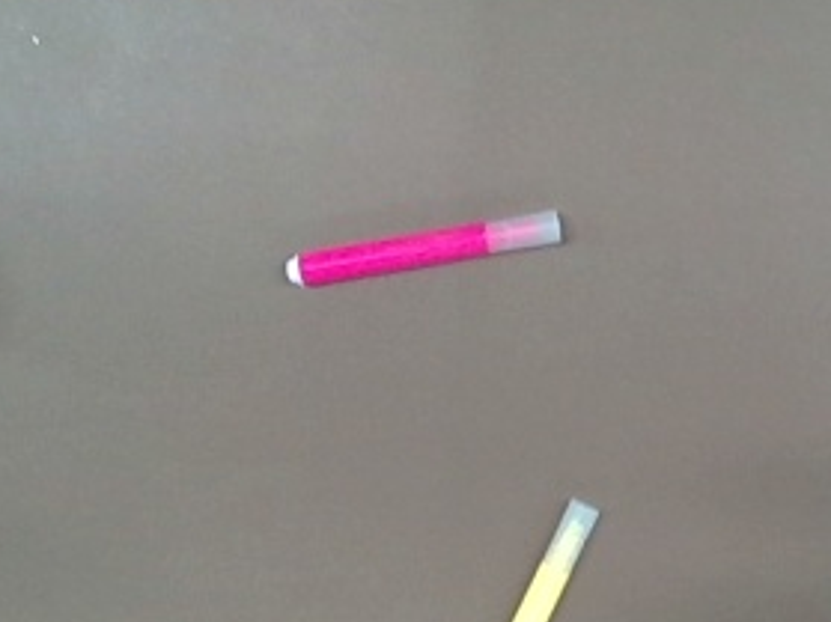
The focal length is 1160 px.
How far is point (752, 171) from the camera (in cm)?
56.1
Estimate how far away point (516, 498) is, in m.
0.581
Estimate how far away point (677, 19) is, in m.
0.551
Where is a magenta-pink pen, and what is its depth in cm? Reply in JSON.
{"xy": [513, 233], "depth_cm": 55.9}
